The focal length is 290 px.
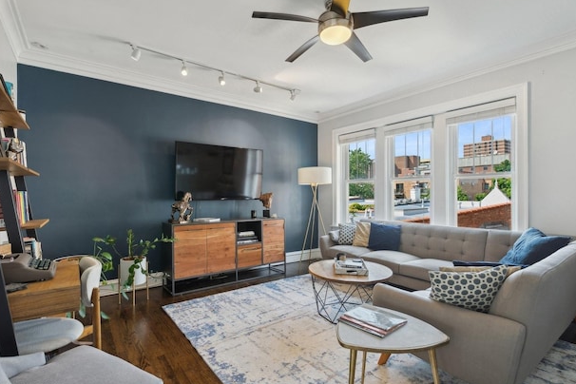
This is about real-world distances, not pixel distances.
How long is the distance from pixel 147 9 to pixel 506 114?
3.84 metres

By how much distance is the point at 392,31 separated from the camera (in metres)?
2.76

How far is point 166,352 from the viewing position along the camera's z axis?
2.25m

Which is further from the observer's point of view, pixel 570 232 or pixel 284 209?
pixel 284 209

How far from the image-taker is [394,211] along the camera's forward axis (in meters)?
4.59

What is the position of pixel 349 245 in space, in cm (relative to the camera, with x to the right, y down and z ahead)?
(88, 78, 421)

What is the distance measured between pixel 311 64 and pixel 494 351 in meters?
3.14

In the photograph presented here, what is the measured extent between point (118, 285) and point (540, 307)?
3.83 m

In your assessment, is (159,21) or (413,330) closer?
(413,330)

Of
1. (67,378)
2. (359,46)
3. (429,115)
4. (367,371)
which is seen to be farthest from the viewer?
(429,115)

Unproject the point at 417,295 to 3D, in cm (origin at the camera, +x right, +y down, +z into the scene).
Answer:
(86, 69, 195)

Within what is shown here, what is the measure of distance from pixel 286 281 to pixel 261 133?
7.99 ft

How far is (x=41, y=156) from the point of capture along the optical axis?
3.15 metres

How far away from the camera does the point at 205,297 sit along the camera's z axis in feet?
11.3

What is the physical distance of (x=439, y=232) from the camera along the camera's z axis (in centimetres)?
370

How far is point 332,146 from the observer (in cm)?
542

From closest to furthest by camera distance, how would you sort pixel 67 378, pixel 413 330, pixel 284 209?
pixel 67 378 → pixel 413 330 → pixel 284 209

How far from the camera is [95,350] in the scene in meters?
1.39

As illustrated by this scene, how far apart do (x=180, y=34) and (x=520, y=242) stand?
3.78 metres

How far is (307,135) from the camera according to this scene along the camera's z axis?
5582mm

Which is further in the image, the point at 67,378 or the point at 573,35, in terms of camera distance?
the point at 573,35

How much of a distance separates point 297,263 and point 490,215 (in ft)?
9.68

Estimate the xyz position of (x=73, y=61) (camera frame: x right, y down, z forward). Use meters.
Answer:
(-2.41, -1.47, 3.28)
